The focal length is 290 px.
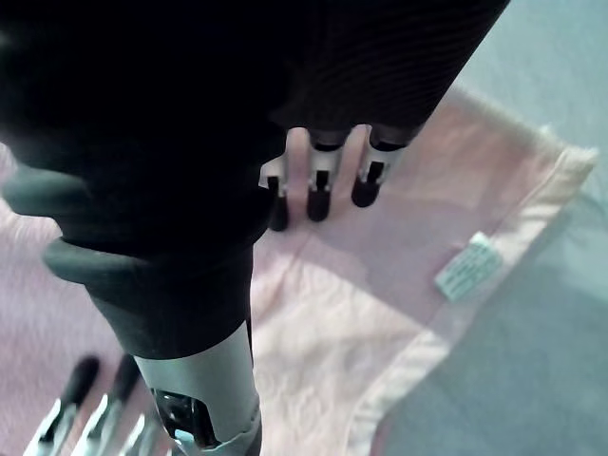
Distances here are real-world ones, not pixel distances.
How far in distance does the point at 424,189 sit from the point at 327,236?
62mm

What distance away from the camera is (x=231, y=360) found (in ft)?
0.245

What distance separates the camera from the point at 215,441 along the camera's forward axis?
0.286 feet

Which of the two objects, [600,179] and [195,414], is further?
[600,179]

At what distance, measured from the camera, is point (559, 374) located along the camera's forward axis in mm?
198

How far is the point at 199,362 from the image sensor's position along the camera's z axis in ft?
0.227

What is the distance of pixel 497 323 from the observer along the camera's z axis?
0.188 metres

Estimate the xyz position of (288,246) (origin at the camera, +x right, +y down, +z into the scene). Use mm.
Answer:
(-5, 5, 175)

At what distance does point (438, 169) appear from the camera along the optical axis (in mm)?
166

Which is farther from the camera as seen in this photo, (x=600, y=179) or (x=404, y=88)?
(x=600, y=179)

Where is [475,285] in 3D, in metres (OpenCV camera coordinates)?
(0.114, 0.030, 0.182)

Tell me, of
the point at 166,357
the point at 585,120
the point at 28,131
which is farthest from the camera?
the point at 585,120

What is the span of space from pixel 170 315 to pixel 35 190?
0.034 meters

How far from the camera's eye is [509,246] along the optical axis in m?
0.176

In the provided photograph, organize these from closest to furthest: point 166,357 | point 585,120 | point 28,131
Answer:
point 28,131, point 166,357, point 585,120

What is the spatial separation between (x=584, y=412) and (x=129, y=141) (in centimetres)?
32.4

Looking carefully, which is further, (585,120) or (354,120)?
(585,120)

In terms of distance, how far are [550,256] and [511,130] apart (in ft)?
0.271

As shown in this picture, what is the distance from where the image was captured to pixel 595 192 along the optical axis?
0.169 m

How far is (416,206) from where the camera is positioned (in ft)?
0.558

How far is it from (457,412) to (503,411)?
3.4 centimetres

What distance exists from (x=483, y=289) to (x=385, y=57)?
178 millimetres

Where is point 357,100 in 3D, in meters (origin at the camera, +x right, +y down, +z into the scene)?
(0.014, -0.032, 0.066)
